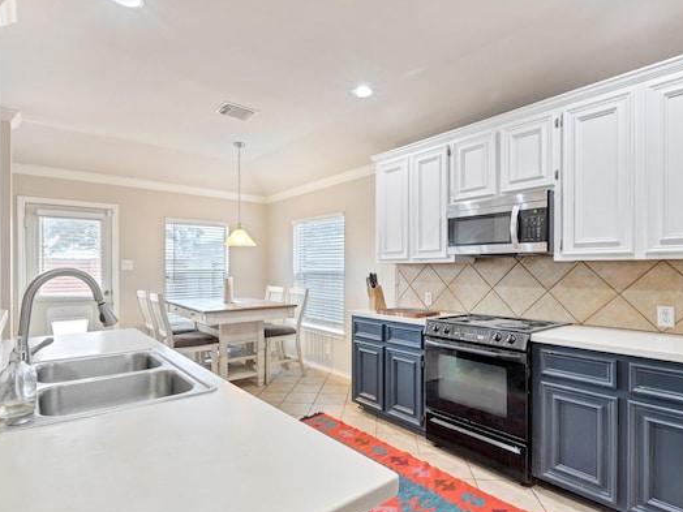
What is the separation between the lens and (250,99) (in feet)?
10.9

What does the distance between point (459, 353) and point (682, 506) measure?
125 centimetres

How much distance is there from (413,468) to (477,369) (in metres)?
0.76

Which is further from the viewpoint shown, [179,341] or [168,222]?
[168,222]

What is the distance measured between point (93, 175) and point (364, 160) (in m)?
3.20

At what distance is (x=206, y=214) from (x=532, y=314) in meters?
4.39

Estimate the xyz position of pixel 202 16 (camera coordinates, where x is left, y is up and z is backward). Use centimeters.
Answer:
(79, 137, -227)

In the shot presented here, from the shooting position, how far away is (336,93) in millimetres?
3175

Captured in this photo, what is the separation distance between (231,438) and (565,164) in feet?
7.96

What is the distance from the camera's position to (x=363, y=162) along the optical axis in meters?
4.23

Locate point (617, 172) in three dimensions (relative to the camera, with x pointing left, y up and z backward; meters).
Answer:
(-1.55, 0.47, -2.20)

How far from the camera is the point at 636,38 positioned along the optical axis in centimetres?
218

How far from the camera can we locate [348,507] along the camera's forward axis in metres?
0.68

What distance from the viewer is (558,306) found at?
269 cm

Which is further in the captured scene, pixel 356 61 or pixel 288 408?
pixel 288 408

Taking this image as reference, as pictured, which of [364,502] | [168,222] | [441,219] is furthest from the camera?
[168,222]

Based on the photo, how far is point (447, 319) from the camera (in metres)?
2.81

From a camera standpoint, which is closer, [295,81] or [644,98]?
[644,98]

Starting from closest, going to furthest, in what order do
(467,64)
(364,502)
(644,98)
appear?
(364,502)
(644,98)
(467,64)

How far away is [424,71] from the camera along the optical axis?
9.13ft

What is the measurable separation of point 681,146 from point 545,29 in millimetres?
959

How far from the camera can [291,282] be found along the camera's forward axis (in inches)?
219

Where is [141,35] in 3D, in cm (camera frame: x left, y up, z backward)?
(124, 137, -247)
